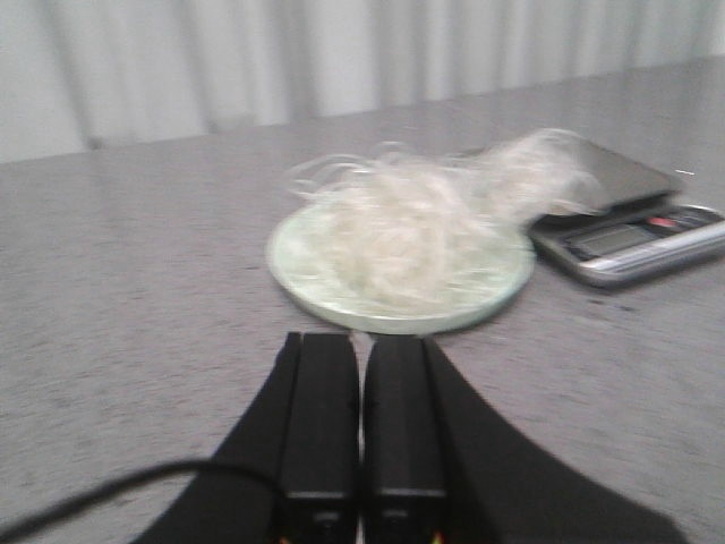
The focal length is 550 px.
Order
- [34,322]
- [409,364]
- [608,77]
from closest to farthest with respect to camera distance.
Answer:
[409,364]
[34,322]
[608,77]

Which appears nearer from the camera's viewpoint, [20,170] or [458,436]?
[458,436]

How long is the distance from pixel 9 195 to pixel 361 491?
60.3 cm

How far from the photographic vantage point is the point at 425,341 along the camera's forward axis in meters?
0.11

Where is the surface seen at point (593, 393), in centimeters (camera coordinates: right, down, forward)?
(12.0, 7.7, 29.3)

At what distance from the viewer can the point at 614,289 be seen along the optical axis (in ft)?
1.23

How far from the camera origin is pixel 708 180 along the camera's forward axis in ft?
1.72

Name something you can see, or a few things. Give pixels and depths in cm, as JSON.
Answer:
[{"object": "plate", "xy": [340, 300], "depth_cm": 35.3}, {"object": "vermicelli", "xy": [419, 221], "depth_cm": 34.0}]

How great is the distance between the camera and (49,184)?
58.4cm

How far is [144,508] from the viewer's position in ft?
0.80

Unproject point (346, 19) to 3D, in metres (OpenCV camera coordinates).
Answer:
(-0.022, -0.289, 0.712)

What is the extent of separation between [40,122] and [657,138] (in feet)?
2.30

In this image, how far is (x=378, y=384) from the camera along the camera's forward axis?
0.323 ft

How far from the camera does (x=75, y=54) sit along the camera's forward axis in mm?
632

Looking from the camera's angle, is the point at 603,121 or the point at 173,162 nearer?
the point at 173,162

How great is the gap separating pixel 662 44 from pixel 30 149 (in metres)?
0.96

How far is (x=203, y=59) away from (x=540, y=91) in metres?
0.48

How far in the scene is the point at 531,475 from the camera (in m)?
0.07
